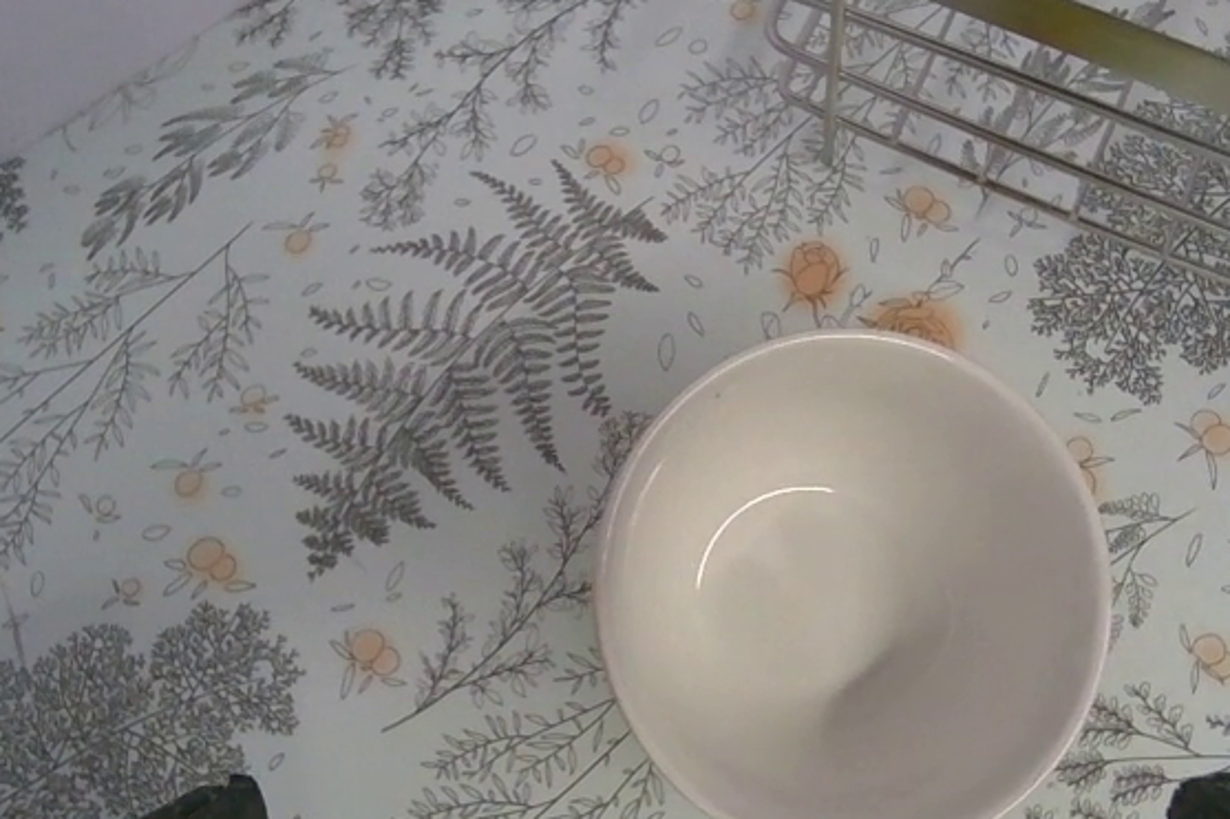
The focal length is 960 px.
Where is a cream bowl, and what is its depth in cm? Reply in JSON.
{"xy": [851, 590], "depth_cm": 26.1}
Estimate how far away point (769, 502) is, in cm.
25.9
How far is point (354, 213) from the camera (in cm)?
32.3
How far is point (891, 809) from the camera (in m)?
0.214
